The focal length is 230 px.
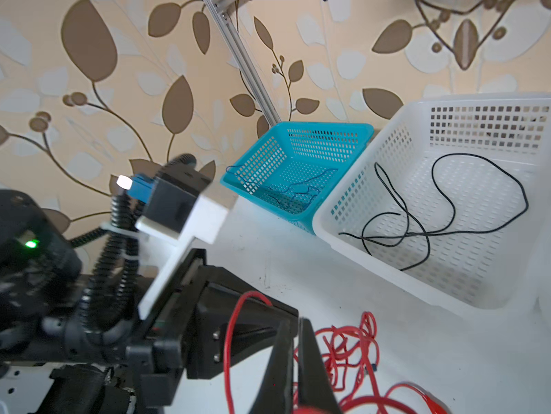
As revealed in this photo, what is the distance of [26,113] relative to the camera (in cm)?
51.3

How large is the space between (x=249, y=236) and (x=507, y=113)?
55.2cm

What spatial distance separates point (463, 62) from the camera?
1.257 feet

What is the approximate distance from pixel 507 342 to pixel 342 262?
0.751 ft

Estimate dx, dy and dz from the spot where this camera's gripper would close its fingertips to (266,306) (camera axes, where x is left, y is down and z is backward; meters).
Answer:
(0.014, 0.024, -0.086)

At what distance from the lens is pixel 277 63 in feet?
2.241

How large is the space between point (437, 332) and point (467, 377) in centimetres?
4.9

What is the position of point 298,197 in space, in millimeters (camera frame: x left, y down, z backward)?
(-63, -23, -594)

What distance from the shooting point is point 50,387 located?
355 millimetres

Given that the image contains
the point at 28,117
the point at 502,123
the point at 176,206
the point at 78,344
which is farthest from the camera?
the point at 28,117

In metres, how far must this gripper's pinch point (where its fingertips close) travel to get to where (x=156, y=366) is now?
0.098

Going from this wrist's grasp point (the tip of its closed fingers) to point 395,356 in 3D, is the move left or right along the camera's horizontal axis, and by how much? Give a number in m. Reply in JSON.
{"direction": "right", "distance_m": 0.151}

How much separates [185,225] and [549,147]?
50.9 cm

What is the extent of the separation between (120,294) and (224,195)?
0.311 feet

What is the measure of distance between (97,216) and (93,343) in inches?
22.37

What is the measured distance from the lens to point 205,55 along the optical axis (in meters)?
0.691

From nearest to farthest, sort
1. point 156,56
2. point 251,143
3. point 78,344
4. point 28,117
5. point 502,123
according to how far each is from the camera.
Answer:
point 78,344
point 502,123
point 28,117
point 156,56
point 251,143

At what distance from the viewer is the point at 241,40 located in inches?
27.99

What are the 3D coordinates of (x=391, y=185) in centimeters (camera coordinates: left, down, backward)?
(-22.8, -4.0, -43.6)

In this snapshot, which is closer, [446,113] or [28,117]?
[446,113]

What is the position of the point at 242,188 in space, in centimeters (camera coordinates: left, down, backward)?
(9.0, -5.0, -67.8)

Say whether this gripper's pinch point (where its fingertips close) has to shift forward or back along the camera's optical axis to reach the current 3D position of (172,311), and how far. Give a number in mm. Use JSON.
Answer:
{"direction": "forward", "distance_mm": 63}

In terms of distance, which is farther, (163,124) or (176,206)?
(163,124)

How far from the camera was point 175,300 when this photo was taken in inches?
6.57

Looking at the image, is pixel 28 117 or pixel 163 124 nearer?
pixel 28 117

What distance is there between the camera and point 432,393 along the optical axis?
25.6cm

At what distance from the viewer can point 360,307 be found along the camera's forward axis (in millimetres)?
355
